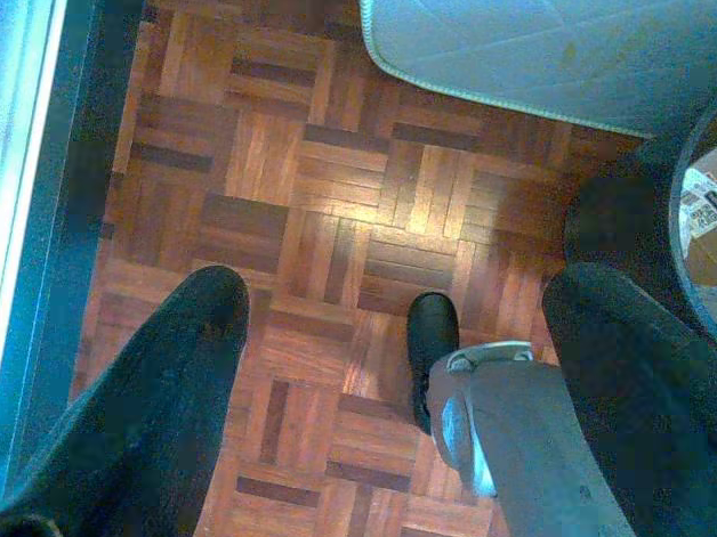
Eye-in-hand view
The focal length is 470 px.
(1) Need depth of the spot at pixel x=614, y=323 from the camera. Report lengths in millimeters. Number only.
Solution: 78
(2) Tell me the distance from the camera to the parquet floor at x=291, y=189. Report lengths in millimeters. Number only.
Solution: 644
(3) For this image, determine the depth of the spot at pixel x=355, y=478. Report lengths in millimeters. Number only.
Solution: 648
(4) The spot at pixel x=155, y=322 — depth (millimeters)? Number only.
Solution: 75
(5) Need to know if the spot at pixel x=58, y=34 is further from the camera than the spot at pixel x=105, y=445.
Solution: Yes.
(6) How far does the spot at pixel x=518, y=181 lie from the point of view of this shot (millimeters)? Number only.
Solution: 636
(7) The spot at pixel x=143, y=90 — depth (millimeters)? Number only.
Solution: 646
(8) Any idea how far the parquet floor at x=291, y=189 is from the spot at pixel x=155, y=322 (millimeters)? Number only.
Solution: 584
